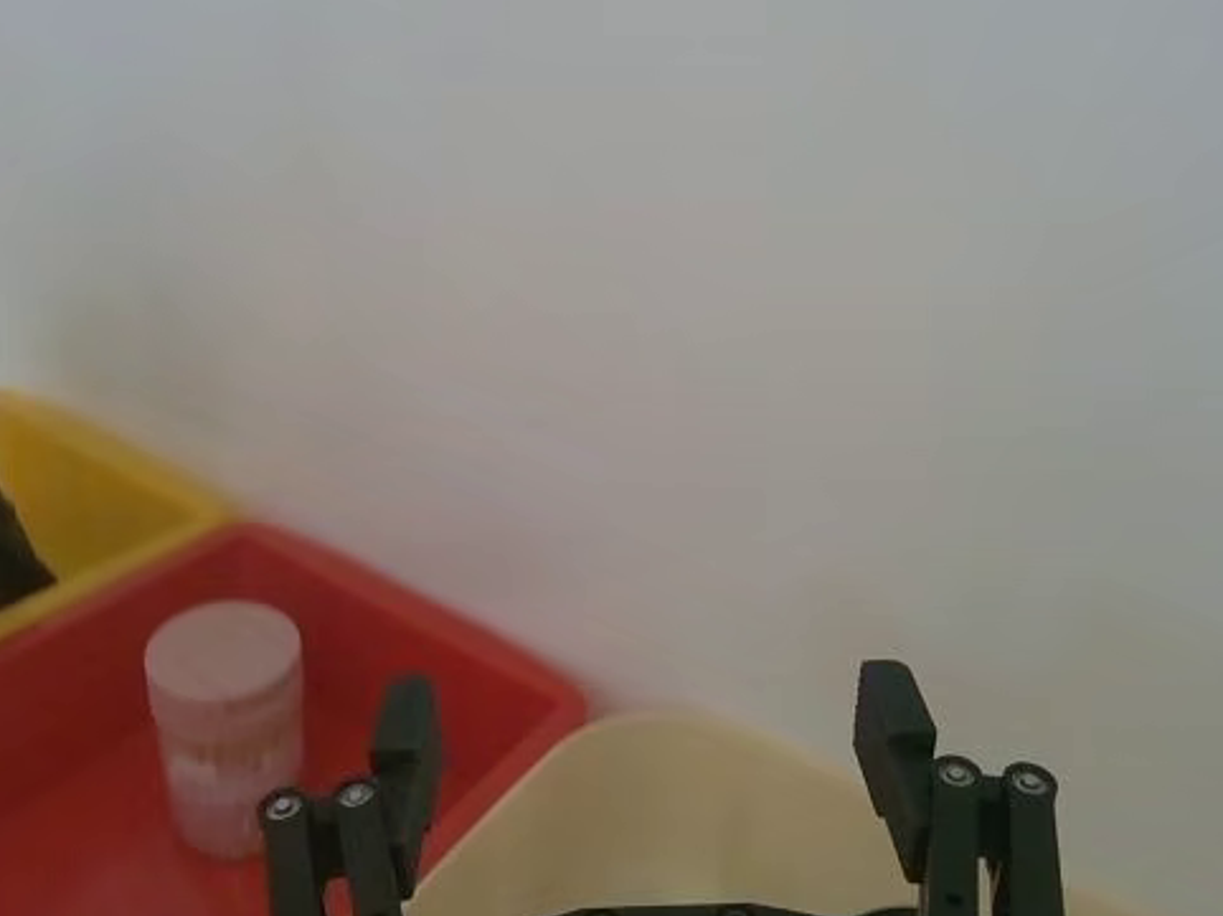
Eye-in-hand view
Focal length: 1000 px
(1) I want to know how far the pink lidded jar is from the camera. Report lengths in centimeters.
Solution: 32.0cm
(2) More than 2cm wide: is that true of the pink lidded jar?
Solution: yes
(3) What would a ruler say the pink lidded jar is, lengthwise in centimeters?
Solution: 8.8cm
